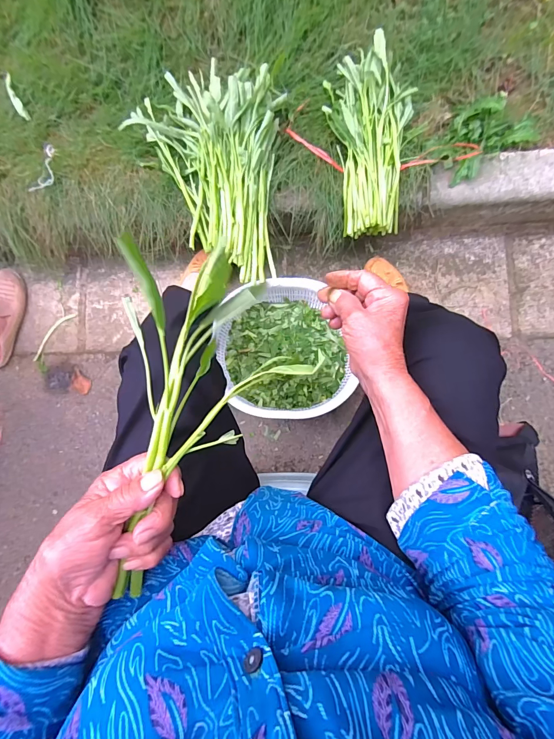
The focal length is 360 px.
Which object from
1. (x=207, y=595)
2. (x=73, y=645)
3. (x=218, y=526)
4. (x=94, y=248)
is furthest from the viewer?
(x=94, y=248)

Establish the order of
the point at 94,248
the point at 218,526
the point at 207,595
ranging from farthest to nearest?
the point at 94,248 > the point at 218,526 > the point at 207,595

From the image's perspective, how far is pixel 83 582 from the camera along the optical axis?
261mm

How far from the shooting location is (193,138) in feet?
2.395

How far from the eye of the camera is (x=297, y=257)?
85.4 cm

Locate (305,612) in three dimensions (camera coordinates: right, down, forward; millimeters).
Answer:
(18, 153, 226)

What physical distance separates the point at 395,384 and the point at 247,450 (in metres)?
0.540

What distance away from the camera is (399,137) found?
27.04 inches

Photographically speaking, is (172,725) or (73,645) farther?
(73,645)

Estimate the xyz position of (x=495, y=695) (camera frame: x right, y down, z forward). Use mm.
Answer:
(122, 182, 200)

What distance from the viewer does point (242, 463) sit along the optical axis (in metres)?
0.457

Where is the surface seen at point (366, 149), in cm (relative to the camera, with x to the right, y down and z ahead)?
(16.7, -41.1, 67.0)

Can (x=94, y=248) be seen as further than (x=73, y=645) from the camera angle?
Yes

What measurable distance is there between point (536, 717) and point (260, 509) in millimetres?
229

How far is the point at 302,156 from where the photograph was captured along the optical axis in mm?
695

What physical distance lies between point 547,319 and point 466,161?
415mm

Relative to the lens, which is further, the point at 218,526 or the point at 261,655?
the point at 218,526

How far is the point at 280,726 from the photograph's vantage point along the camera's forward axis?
15.9cm

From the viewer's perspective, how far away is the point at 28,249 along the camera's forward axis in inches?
30.15

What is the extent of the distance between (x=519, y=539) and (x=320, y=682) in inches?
7.46

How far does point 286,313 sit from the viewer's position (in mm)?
807

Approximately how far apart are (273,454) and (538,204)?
791 millimetres

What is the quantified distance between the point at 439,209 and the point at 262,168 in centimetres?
36.7
